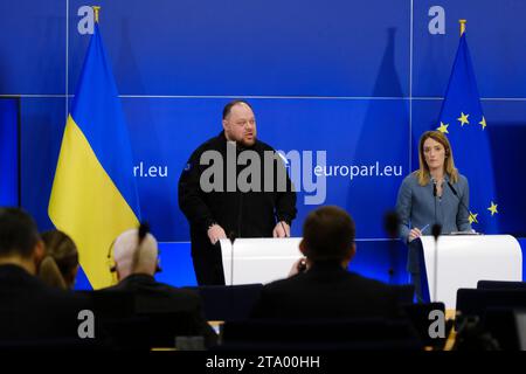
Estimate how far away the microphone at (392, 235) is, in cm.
627.8
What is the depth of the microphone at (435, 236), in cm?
689.4
